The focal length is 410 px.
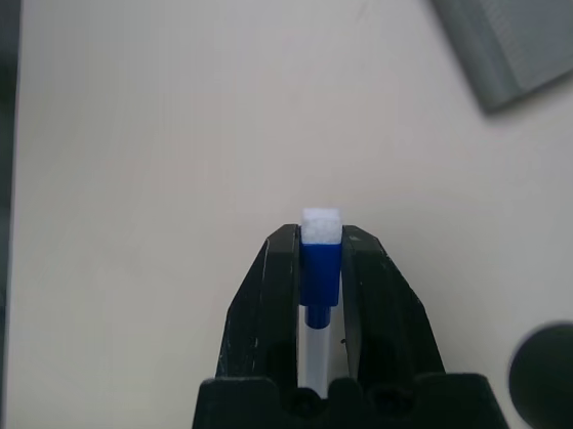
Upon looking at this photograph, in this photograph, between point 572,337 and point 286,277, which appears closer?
point 286,277

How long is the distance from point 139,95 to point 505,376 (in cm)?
23.8

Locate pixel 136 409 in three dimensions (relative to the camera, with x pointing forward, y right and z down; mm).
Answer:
(199, -74, 97)

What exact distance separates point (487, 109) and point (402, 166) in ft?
0.180

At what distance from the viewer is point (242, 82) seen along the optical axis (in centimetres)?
20.1

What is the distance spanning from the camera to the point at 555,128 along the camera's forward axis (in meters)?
0.214

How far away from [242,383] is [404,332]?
1.45 inches

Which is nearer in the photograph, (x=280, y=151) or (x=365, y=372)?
(x=365, y=372)

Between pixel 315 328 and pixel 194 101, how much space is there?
0.125 m

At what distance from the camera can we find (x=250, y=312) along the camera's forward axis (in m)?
0.089

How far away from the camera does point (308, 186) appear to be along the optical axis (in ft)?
0.670

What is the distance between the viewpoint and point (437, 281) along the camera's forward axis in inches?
8.27

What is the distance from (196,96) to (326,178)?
7.7 cm

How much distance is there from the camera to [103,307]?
0.197 metres

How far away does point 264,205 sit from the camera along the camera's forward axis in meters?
0.203

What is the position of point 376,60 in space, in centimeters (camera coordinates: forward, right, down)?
(20.6, 4.6, -7.9)

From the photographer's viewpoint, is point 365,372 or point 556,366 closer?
point 365,372

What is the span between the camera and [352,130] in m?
0.206

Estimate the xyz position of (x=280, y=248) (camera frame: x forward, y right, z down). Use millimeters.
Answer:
(112, -2, 9)

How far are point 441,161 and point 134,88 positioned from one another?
0.525 ft

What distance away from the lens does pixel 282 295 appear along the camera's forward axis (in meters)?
0.093
